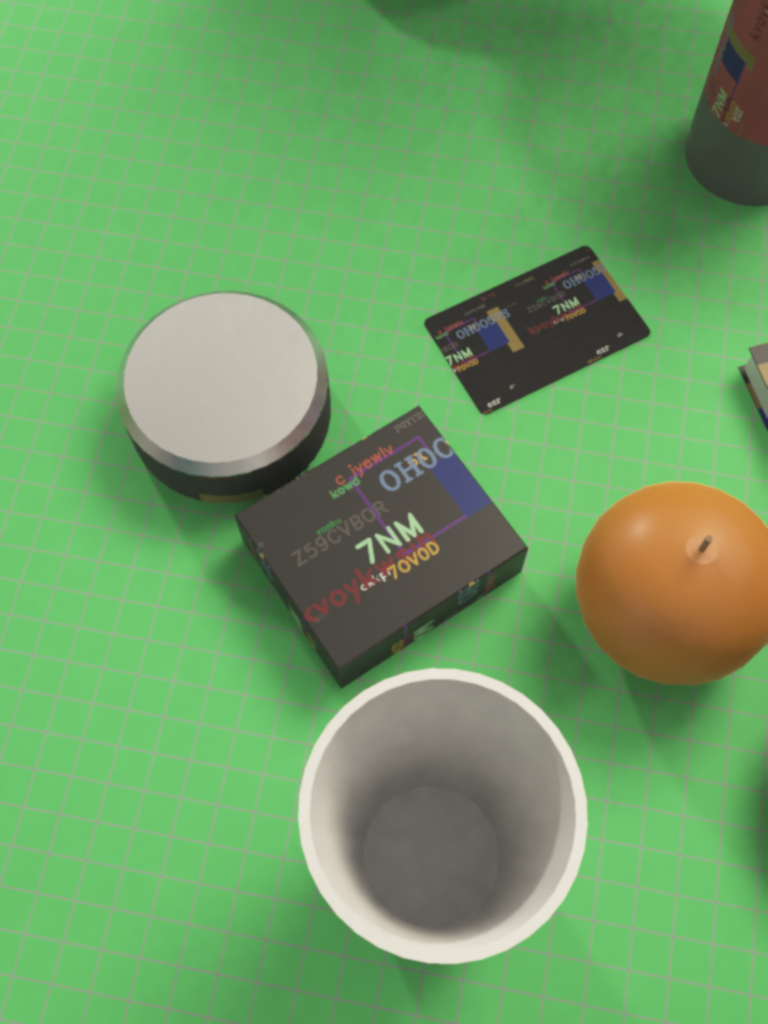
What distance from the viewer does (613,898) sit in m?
0.413

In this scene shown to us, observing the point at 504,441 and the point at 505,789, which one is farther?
the point at 504,441

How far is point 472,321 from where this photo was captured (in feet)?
1.660

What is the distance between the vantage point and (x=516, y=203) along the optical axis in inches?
20.93

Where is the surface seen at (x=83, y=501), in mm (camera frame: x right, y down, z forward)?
(-124, -4, 475)

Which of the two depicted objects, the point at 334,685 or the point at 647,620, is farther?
the point at 334,685

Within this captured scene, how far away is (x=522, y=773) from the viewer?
1.175 feet

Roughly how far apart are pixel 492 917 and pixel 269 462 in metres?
0.187

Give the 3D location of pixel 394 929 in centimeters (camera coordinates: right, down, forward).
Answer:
(0.3, 12.5, 34.3)

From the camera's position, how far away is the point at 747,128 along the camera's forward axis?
0.489 meters

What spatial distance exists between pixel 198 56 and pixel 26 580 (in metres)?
0.279

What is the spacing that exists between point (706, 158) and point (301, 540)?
0.260 metres

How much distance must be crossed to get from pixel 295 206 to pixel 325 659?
0.221 meters

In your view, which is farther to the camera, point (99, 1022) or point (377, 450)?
point (377, 450)

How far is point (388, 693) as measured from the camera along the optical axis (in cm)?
32.9

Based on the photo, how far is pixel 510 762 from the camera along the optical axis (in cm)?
36.2

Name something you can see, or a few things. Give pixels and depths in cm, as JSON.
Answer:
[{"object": "box", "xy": [381, 544], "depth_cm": 43.6}, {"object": "can", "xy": [225, 396], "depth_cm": 45.4}]

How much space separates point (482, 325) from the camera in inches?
19.89
